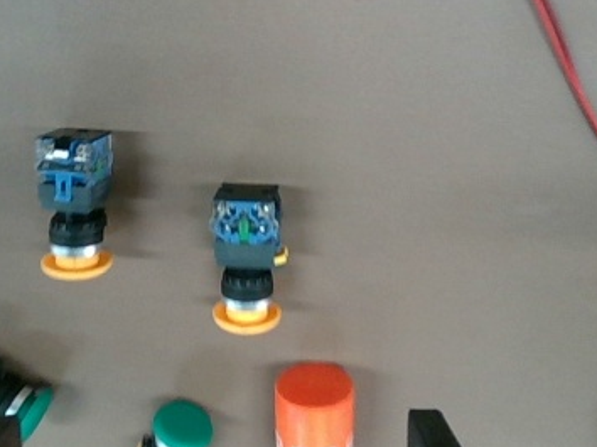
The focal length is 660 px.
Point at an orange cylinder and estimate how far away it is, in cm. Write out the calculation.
Location: (316, 392)
Edges: (277, 441), (351, 441)
Span in pixels = 351 − 277 = 74 px
Real span ≈ 4.3 cm
Depth = focal length × real span / span in pixels = 660 × 4.3 / 74 = 38.4 cm
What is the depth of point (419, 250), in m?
0.370
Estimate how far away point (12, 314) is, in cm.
41.7
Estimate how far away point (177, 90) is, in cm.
35.4
